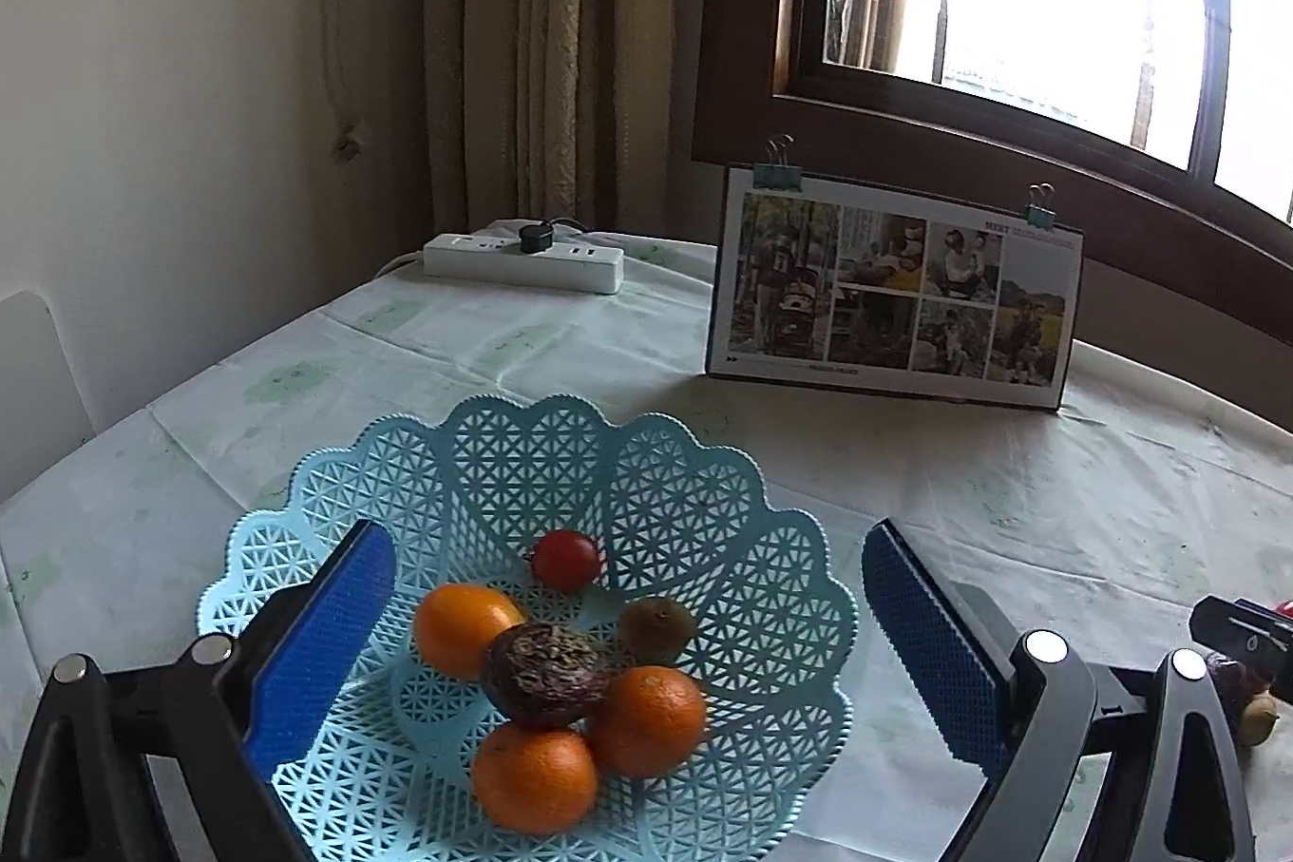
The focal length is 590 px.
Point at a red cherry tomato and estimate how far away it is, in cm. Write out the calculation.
Location: (563, 561)
Edge pixels: (534, 547), (597, 573)
Size in pixels = sqrt((597 - 534)**2 + (573 - 547)**2) = 68 px
Real size ~ 2.8 cm
Depth = focal length * real size / size in pixels = 590 * 2.8 / 68 = 24.3 cm
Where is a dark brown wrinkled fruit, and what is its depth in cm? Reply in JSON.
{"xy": [542, 672], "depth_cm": 15.1}
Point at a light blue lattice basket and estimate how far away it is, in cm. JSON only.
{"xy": [384, 805], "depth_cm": 13.1}
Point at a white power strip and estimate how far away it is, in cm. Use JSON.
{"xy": [574, 264], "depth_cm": 50.8}
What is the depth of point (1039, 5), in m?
0.646
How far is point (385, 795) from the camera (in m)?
0.136
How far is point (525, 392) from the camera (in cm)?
37.0
